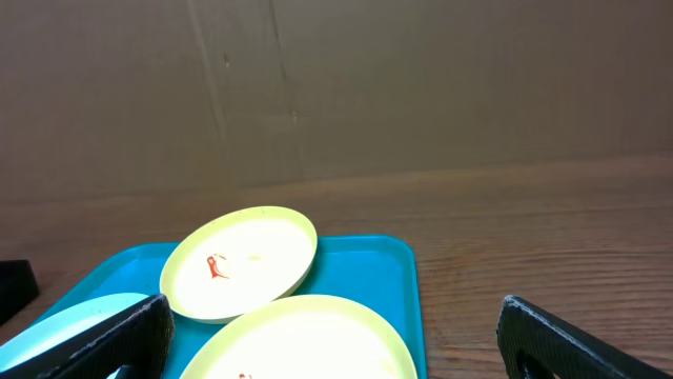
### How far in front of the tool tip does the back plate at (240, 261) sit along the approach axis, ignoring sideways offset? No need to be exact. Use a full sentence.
The along-axis distance from the fingertips to the back plate at (240, 261) works out to 28 cm.

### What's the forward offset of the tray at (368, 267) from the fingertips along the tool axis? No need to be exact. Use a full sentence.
Only counting the approach direction, the tray at (368, 267) is forward of the fingertip plane by 25 cm.

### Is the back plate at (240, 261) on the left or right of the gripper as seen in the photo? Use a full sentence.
Compared with the jaws, the back plate at (240, 261) is off to the left.

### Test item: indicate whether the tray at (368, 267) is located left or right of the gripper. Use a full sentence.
From the hand's current position, the tray at (368, 267) is to the right.

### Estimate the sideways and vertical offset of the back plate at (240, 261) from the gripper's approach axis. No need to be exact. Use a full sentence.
To line the gripper up with the back plate at (240, 261) in its own frame, it should move 12 cm to the left and 19 cm down.

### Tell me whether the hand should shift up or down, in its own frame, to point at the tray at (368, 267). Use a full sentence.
For pointing at the tray at (368, 267), the required vertical shift in gripper coordinates is down.

